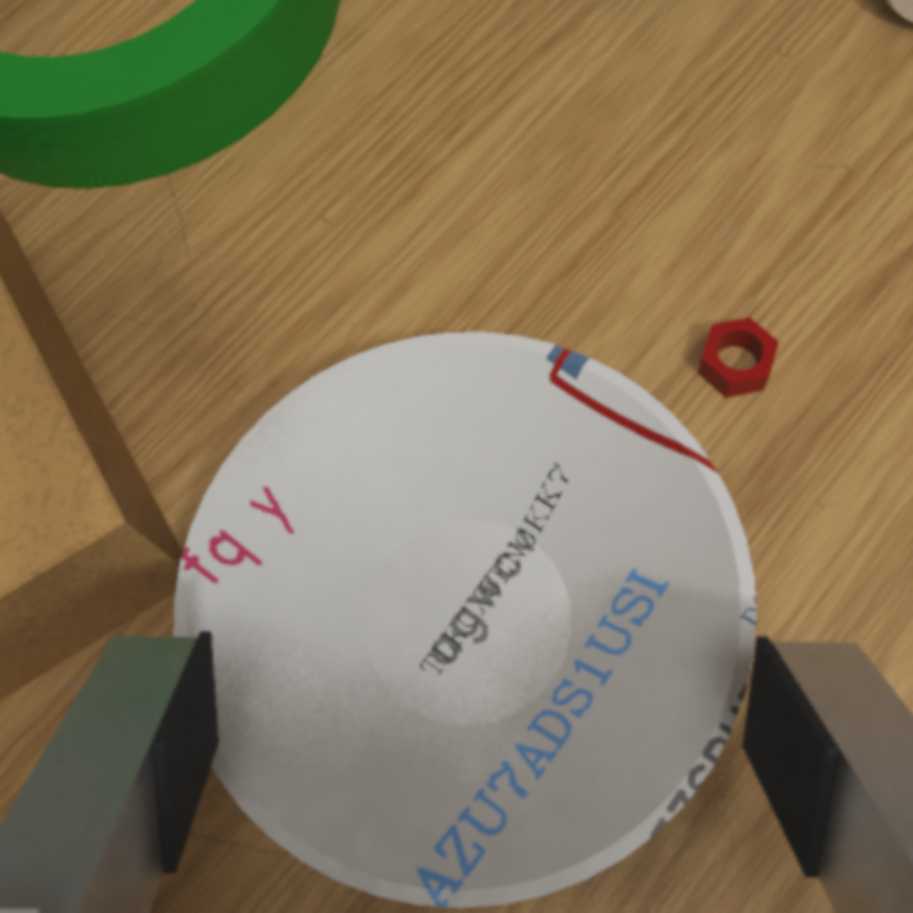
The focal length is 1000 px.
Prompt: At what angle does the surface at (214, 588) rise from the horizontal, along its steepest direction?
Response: 43 degrees.

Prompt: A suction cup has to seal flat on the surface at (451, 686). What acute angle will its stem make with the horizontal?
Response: 90 degrees.

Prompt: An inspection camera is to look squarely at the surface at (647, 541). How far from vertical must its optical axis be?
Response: 40 degrees.

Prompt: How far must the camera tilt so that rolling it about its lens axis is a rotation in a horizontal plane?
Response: 23 degrees.

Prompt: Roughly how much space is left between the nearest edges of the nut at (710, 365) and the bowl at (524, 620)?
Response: 1 inch.

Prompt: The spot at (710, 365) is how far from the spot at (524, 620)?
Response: 2 inches.

